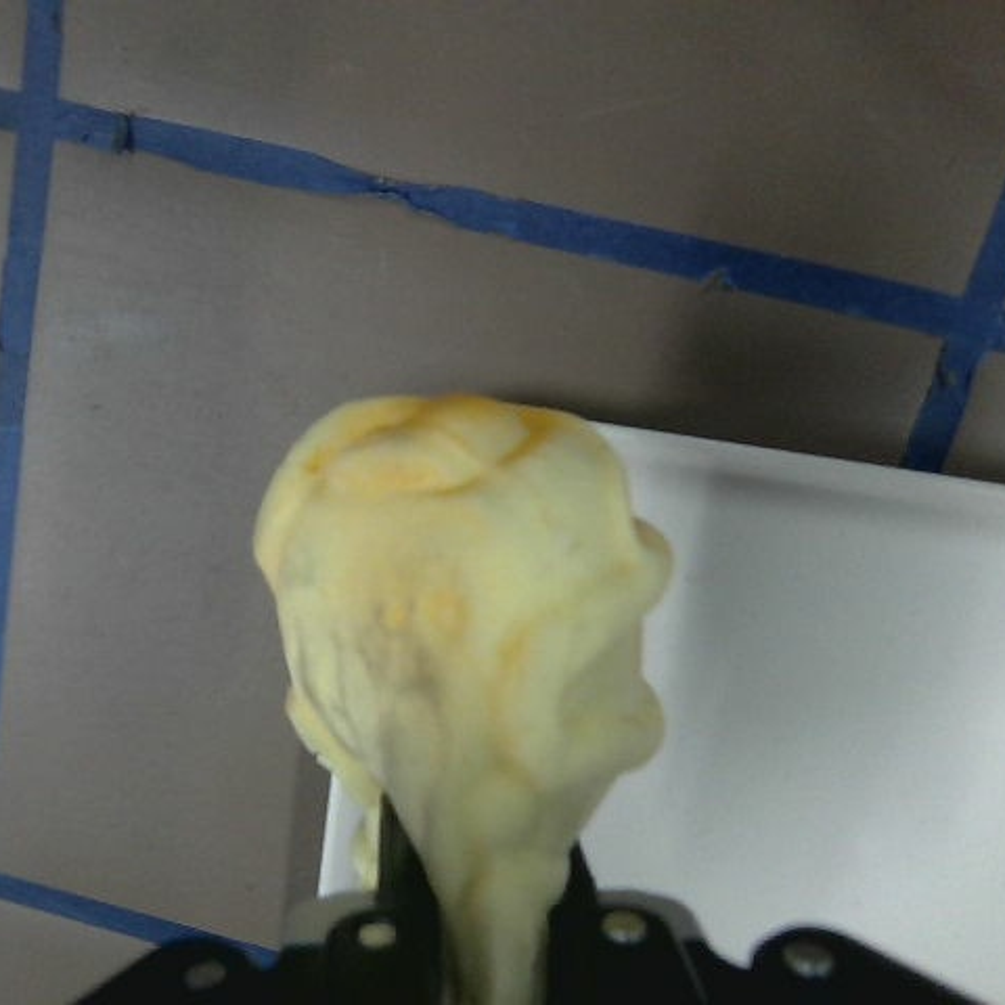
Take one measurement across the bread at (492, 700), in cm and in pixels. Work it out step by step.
Real span ≈ 6.2 cm
Opposite edges: (287, 700), (658, 700)
Span in pixels = 658 - 287 = 371 px
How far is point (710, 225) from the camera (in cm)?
23.4
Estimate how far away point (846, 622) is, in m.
0.253
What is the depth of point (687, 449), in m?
0.245
